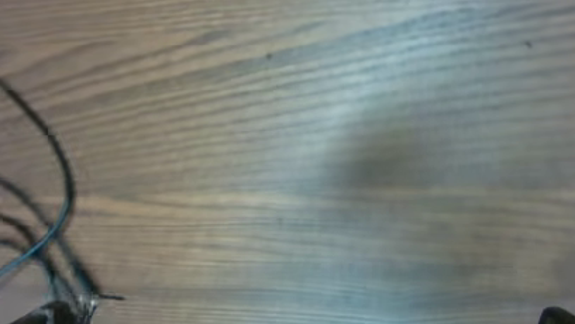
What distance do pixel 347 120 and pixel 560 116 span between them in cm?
14.1

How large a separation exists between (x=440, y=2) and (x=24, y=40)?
1.042 ft

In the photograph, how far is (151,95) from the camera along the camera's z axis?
13.83 inches

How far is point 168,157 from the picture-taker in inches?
13.89

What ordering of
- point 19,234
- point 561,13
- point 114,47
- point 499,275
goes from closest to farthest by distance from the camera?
point 561,13 → point 499,275 → point 114,47 → point 19,234

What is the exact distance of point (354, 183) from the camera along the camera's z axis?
0.32 meters

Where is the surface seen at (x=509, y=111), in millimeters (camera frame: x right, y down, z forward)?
(149, -33, 297)

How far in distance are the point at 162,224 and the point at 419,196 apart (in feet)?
0.64

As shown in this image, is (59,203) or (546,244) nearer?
(546,244)

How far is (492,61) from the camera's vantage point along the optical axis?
296 mm

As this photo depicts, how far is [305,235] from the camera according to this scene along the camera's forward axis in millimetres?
335

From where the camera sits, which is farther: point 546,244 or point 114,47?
point 114,47

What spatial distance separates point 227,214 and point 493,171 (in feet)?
0.63

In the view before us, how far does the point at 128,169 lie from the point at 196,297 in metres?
0.11

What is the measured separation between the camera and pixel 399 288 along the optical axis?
12.74 inches

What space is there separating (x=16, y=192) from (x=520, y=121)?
391mm

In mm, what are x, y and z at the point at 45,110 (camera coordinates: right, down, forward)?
(-191, -41, 372)

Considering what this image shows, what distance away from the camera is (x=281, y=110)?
1.086ft

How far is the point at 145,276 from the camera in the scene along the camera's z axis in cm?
36.6

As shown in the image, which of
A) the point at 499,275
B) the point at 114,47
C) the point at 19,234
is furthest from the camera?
the point at 19,234

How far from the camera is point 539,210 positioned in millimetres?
299

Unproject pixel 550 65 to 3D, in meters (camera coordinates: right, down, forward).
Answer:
(0.173, -0.063, 0.289)
